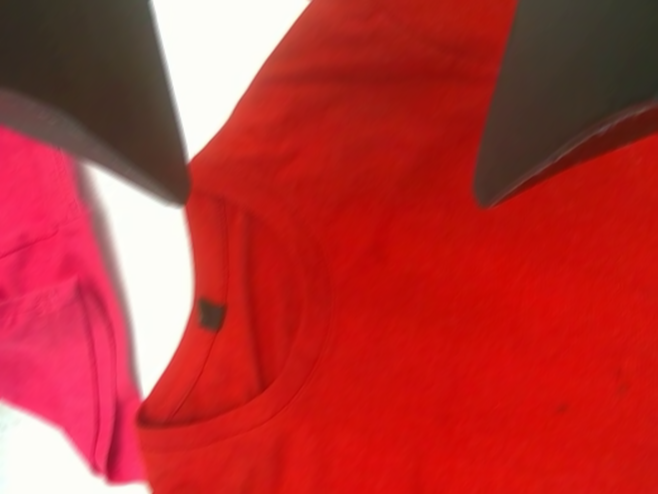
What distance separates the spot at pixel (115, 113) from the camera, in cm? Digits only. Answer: 10.1
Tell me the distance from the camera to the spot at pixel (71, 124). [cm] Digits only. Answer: 8.9
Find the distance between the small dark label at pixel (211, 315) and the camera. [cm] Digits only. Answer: 29.7
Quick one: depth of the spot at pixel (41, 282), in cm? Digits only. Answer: 30.3
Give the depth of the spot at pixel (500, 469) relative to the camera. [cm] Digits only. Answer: 29.0
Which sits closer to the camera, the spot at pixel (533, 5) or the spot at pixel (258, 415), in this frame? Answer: spot at pixel (533, 5)
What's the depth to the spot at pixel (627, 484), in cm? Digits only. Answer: 27.9
